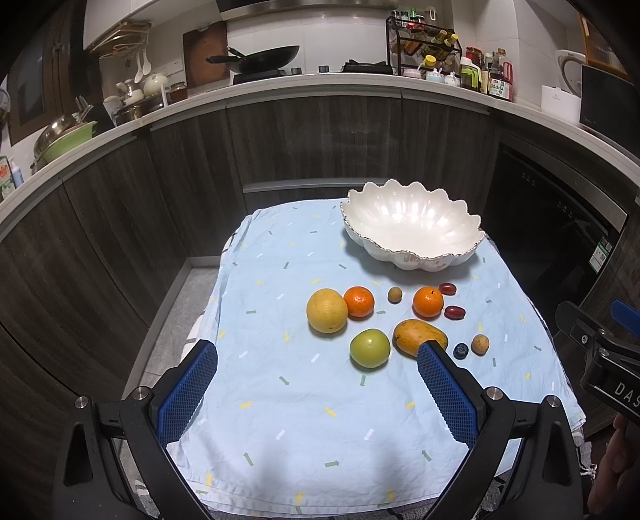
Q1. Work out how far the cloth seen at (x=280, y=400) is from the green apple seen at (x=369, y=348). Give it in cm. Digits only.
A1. 12.0

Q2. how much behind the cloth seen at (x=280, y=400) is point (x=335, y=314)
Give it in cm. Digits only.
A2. 4.3

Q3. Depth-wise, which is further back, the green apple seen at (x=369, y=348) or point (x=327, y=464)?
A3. green apple seen at (x=369, y=348)

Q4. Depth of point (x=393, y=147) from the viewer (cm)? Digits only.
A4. 74.3

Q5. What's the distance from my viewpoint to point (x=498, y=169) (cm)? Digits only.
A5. 67.4

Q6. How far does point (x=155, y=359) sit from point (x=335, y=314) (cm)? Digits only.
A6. 88.6

